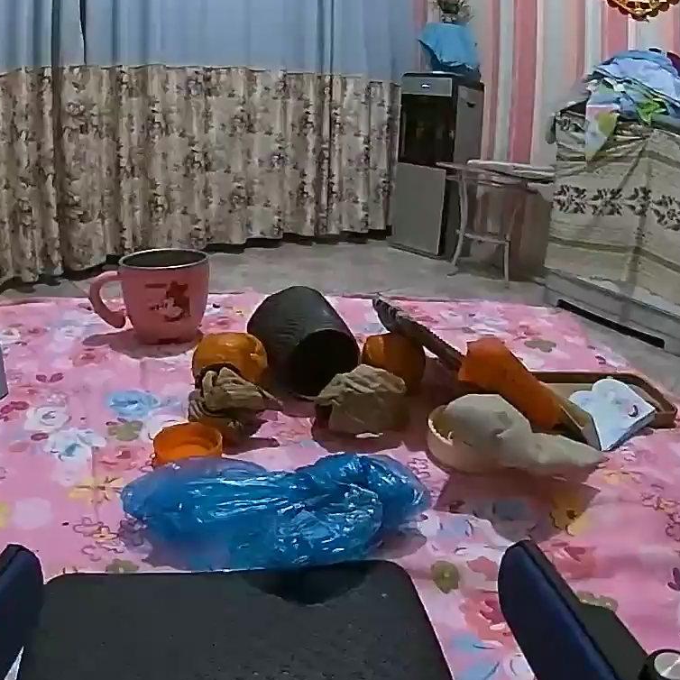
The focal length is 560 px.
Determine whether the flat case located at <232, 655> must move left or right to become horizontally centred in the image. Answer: right
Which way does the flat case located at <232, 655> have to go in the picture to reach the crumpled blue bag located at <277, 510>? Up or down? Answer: up
